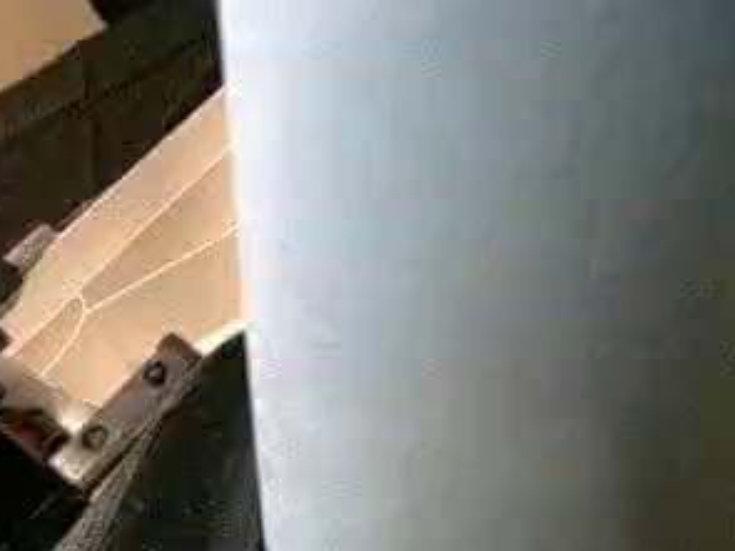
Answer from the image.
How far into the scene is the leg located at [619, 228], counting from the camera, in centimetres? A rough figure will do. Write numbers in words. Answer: Four centimetres.
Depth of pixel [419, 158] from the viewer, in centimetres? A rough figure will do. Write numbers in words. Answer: Five centimetres.
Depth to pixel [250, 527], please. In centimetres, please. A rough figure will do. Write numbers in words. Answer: Seven centimetres.
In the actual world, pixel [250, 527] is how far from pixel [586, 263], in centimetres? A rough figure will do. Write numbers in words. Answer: Four centimetres.
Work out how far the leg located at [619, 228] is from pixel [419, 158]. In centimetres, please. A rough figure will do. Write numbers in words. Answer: One centimetre.
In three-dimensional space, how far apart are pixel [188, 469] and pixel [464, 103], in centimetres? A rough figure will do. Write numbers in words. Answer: Four centimetres.
